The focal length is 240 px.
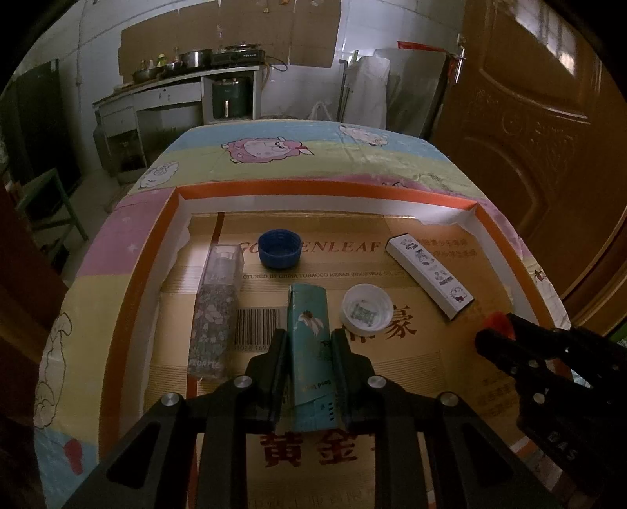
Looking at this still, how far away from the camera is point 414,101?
40.05 inches

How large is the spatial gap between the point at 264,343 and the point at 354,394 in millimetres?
67

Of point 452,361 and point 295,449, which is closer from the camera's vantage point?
point 295,449

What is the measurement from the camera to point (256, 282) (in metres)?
0.154

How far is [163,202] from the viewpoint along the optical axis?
0.683 feet

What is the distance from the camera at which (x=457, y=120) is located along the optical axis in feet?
2.145

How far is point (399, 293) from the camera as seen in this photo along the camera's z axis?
158 mm

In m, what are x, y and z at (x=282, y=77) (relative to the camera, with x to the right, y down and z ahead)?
(-0.209, -1.453, 1.338)

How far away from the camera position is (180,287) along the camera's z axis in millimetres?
146

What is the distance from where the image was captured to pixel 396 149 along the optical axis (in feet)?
1.192

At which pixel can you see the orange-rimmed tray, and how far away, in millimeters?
(157, 251), 141 millimeters

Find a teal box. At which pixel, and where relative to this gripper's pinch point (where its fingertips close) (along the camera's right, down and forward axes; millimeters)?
(310,333), offset (0, -4, -10)

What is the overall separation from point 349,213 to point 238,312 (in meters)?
0.131

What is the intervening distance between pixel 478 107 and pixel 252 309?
92.6cm

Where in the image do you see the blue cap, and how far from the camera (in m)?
(279, 248), 0.168 m

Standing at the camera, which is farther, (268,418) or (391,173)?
(391,173)

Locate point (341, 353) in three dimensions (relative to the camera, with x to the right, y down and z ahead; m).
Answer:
(0.013, 0.035, 0.100)

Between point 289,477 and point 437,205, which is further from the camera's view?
point 437,205

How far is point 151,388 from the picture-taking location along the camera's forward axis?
10.2 cm

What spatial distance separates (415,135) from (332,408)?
133.4cm
